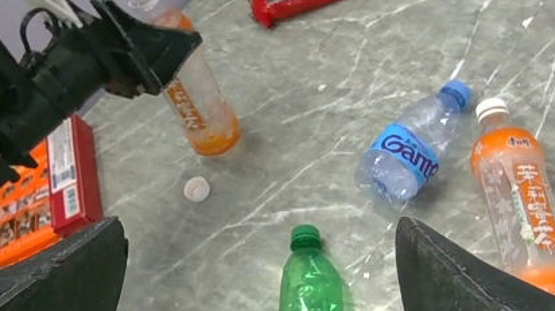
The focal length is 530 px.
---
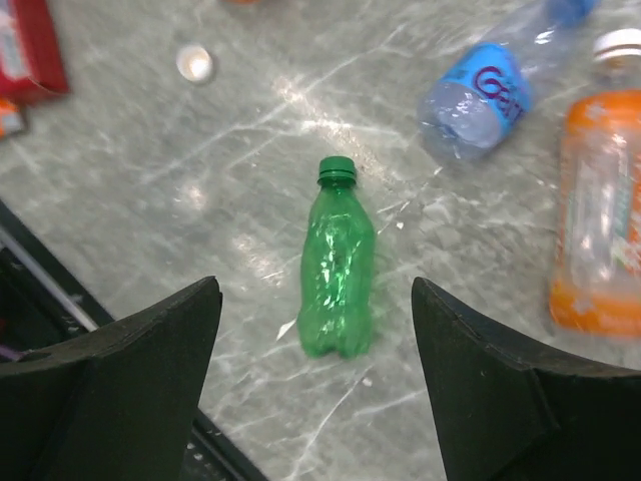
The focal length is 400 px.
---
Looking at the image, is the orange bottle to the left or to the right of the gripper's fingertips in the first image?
right

